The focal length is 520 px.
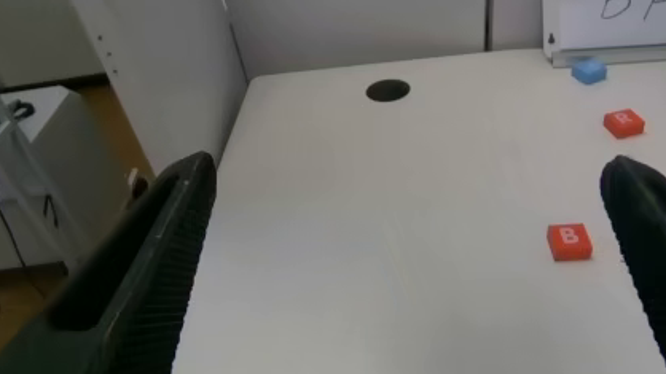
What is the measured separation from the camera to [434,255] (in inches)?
17.70

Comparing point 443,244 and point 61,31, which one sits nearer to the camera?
point 443,244

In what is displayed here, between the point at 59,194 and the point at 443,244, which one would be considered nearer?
the point at 443,244

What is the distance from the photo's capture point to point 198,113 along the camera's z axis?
59.4 cm

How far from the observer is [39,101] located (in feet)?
4.57

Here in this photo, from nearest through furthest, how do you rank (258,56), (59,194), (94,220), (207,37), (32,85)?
(207,37) → (258,56) → (59,194) → (94,220) → (32,85)

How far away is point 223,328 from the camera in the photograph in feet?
1.40

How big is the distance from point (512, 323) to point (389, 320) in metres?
0.09

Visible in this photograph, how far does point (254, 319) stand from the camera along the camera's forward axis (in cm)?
42.9

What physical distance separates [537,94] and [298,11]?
34.5cm

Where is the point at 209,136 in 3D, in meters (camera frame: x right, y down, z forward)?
(-0.145, -0.060, 0.621)

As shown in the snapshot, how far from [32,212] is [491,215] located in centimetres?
121.1

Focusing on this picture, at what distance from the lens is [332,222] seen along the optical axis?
50.5cm

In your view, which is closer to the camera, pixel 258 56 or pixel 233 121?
pixel 233 121

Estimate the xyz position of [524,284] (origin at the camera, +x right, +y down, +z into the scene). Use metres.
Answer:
(0.157, 0.080, 0.411)

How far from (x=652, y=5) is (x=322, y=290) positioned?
1.820 ft

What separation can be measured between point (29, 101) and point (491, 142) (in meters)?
1.29

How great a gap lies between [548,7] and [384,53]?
23.2 centimetres

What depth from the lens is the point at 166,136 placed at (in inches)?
20.16

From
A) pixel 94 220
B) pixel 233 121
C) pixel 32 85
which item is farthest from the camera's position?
pixel 32 85

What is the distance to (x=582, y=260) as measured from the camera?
1.372ft

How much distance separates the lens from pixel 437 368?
1.201 feet

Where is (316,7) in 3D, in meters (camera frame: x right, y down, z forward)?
(-0.022, -0.251, 0.721)
